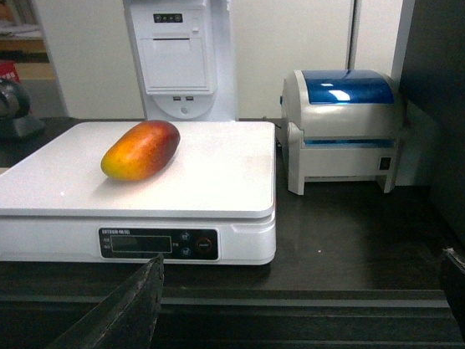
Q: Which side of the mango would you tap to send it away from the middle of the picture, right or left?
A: right
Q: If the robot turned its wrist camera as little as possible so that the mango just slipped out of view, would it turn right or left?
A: right
